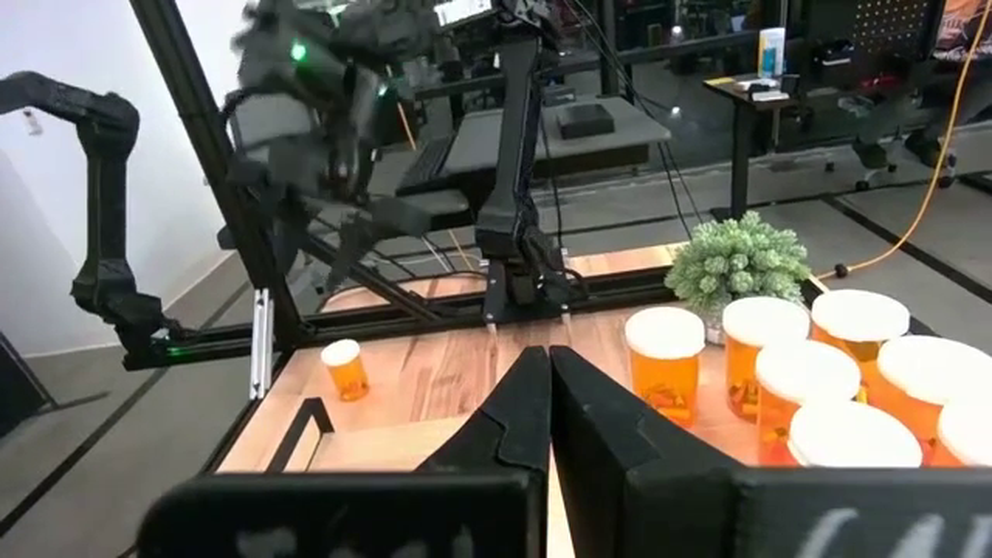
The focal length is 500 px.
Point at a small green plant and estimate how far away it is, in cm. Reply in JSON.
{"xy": [741, 258], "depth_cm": 55.0}
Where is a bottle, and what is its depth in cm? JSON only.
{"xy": [772, 36], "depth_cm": 258.2}
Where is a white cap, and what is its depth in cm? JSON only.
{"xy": [845, 434], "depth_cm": 20.9}
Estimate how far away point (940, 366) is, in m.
0.238
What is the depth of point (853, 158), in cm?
334.6
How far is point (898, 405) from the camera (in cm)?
24.5
